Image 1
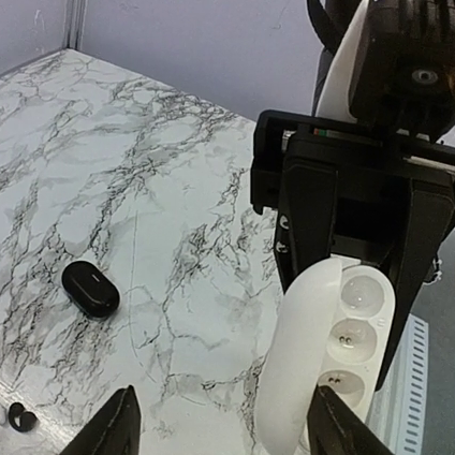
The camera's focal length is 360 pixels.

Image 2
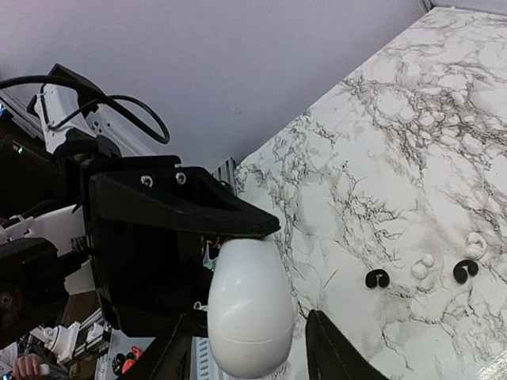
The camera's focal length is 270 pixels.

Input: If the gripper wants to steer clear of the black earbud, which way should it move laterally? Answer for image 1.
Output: right
